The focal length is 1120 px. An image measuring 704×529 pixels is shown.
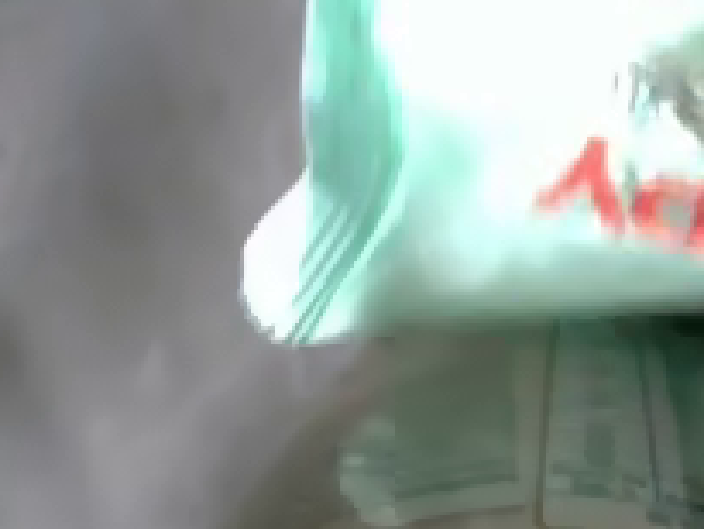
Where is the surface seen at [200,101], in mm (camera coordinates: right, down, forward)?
(-14, -16, 115)

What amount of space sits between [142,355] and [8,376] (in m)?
0.02

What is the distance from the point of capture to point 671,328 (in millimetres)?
94

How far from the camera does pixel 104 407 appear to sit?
12.7cm

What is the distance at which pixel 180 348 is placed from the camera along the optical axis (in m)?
0.12

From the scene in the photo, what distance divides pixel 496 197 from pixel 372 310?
0.043 feet

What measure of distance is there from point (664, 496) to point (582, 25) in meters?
0.03

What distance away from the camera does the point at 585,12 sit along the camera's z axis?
0.08 m

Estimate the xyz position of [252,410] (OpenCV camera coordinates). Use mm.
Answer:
(-10, 16, 122)

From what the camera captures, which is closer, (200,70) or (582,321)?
(582,321)

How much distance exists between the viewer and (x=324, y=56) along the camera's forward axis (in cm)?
8.7

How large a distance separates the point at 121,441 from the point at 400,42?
64mm

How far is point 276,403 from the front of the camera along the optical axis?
0.12 metres

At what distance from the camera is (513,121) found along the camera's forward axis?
79 mm

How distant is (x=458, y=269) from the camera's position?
0.268ft

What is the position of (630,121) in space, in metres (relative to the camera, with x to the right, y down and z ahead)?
(0.019, -0.010, 0.077)

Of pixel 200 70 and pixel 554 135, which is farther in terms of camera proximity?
pixel 200 70

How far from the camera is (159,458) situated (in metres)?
0.13

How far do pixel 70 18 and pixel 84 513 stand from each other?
0.177 ft

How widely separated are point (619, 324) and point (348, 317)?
0.02 meters

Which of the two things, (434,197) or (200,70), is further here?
(200,70)
